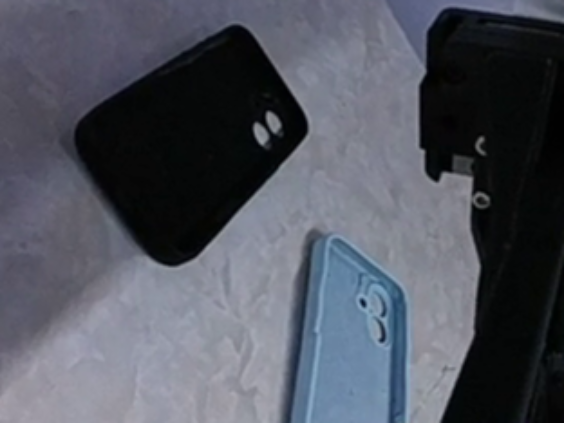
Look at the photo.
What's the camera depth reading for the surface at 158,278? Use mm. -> Looks like 304 millimeters.
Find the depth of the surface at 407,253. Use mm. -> Its depth is about 472 millimeters.
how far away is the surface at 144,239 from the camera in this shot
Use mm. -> Maybe 302 millimeters.
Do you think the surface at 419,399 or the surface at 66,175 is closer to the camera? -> The surface at 66,175 is nearer.
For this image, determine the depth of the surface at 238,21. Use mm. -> Approximately 417 millimeters.
